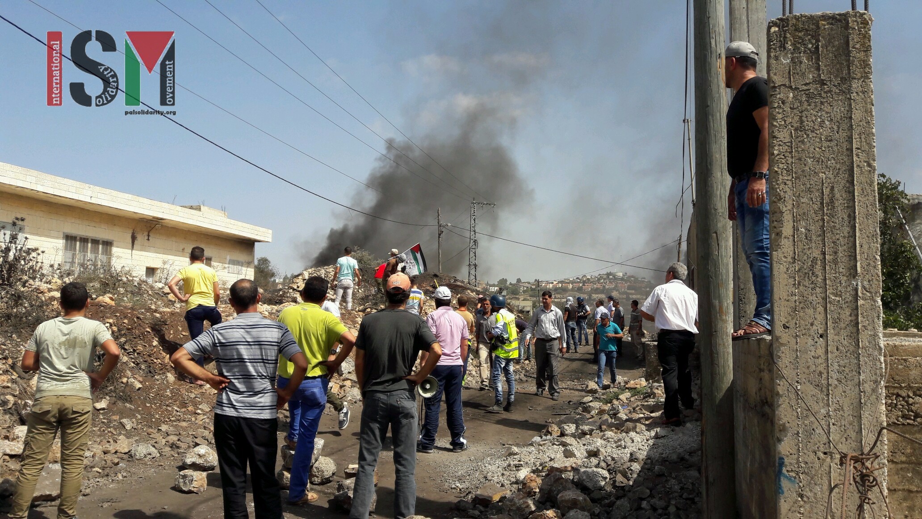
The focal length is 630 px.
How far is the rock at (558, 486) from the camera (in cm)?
511.3
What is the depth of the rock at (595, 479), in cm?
518.0
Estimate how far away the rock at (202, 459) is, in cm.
595.3
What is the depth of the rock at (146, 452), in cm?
660.2
